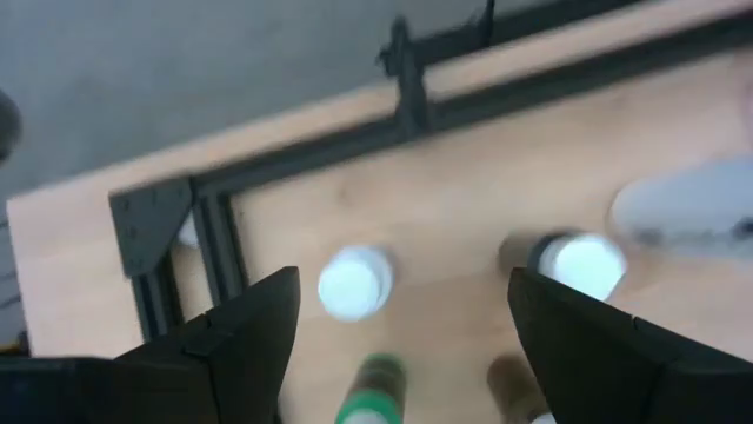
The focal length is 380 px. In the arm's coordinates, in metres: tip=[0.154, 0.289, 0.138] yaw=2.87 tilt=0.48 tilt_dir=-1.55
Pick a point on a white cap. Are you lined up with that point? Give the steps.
White cap: at (357, 275)
Where the gripper would land: (428, 267)
Error right in the picture: about -0.026 m
Error up in the picture: about 0.000 m
Picture right, in the arm's axes = (cos(yaw), sin(yaw)) = (cos(2.87), sin(2.87)) = (-0.963, 0.268)
Picture up, in the arm's axes = (-sin(yaw), cos(yaw)) = (-0.268, -0.963)
Move = error right * picture right + error up * picture up = -0.026 * (-0.963, 0.268) + 0.000 * (-0.268, -0.963) = (0.025, -0.007) m
New position = tip + move = (0.154, 0.289) + (0.025, -0.007) = (0.179, 0.282) m
Length of the move = sqrt(0.025^2 + (-0.007)^2) = 0.026 m
Lined up (within 0.02 m)? 0.026 >= 0.02, so no
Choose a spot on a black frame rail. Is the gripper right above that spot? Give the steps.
Black frame rail: at (150, 207)
Where the gripper would land: (428, 267)
Error right in the picture: about -0.185 m
Error up in the picture: about 0.042 m
Picture right, in the arm's axes = (cos(yaw), sin(yaw)) = (cos(2.87), sin(2.87)) = (-0.963, 0.268)
Picture up, in the arm's axes = (-sin(yaw), cos(yaw)) = (-0.268, -0.963)
Move = error right * picture right + error up * picture up = -0.185 * (-0.963, 0.268) + 0.042 * (-0.268, -0.963) = (0.167, -0.090) m
New position = tip + move = (0.154, 0.289) + (0.167, -0.090) = (0.321, 0.199) m
Length of the move = sqrt(0.167^2 + (-0.090)^2) = 0.190 m
Lined up (within 0.02 m)? 0.190 >= 0.02, so no
